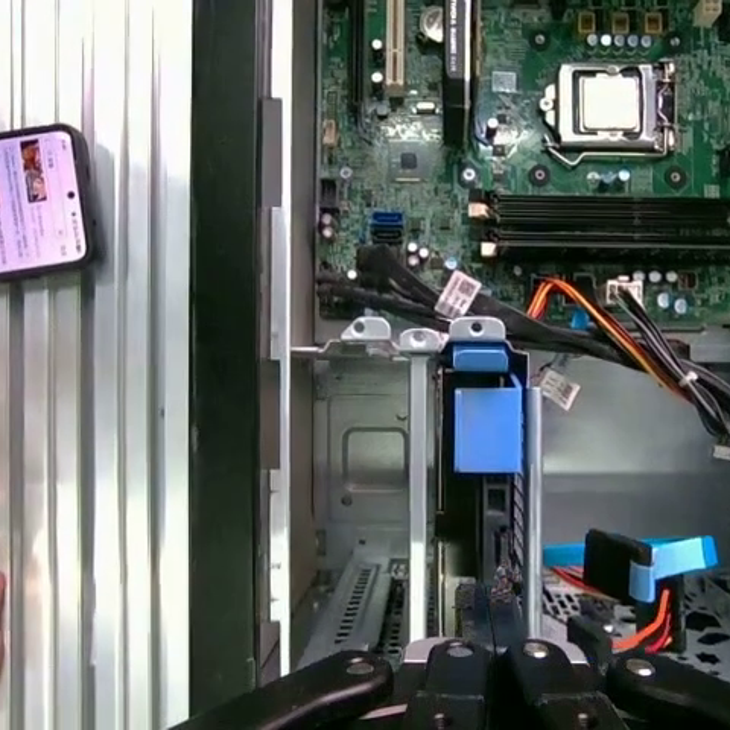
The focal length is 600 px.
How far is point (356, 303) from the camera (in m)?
0.310
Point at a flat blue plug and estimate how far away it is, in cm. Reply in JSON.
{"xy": [682, 555], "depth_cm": 15.0}
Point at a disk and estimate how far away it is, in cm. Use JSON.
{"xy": [488, 434], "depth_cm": 18.6}
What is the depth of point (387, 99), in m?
0.324
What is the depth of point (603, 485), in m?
0.345
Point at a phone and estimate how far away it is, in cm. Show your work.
Pixel: (26, 204)
Opposite edges: (21, 130), (29, 273)
Size in pixels = sqrt((29 - 21)^2 + (273 - 130)^2) = 143 px
Actual size ≈ 7.8 cm
Depth = focal length * actual size / size in pixels = 600 * 7.8 / 143 = 32.7 cm
